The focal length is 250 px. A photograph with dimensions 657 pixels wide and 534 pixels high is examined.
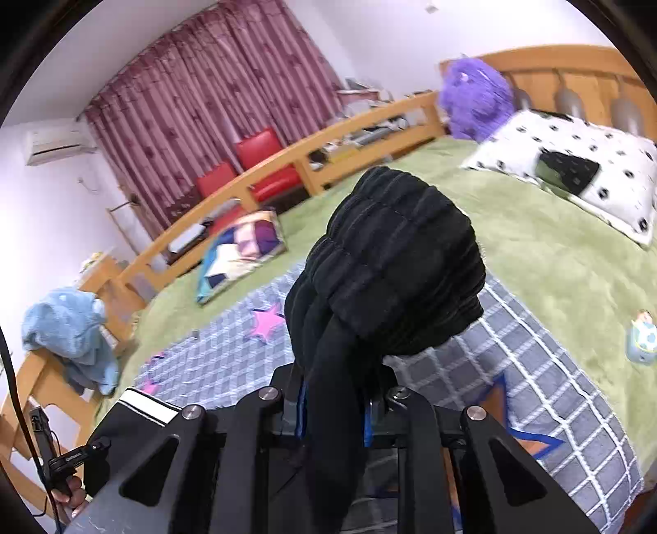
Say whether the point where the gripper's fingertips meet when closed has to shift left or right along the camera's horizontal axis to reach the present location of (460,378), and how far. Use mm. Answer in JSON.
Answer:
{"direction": "right", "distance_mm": 153}

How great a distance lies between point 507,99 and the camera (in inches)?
23.72

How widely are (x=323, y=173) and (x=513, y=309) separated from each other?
940 millimetres

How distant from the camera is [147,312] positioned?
104.2 cm

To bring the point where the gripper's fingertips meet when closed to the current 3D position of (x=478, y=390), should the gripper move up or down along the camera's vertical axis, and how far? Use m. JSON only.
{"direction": "down", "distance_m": 0.091}

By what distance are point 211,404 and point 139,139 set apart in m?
2.630

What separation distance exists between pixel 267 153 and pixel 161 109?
4.113 ft

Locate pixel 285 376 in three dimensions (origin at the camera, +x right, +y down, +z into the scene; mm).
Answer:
(-19, 38, 94)

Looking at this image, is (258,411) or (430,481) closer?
(430,481)

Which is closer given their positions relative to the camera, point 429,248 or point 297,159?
point 429,248

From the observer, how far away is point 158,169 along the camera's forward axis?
185.4 cm

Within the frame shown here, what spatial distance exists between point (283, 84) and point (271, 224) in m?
1.863

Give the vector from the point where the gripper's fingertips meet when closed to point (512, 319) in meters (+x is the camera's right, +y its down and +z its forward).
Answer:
(0.239, 0.016, 0.147)

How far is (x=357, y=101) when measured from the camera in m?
1.654

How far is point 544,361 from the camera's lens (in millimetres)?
209

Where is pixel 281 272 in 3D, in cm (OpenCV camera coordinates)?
(-14.3, -2.1, 69.0)

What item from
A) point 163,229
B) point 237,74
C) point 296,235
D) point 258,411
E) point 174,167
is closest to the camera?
point 258,411

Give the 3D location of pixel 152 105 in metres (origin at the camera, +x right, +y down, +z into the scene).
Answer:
(-1.745, -1.677, 1.508)

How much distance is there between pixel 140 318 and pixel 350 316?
1.422m

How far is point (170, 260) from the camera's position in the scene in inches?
72.30

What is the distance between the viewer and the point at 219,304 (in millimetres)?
729

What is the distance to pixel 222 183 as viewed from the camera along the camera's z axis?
78.35 inches

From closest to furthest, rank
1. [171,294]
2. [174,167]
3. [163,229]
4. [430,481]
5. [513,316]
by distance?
[430,481], [513,316], [171,294], [174,167], [163,229]

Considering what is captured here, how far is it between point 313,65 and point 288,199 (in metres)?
1.447

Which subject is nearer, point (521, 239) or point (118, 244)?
point (521, 239)

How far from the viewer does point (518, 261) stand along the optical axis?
34.4 centimetres

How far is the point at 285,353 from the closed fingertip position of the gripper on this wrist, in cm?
32.8
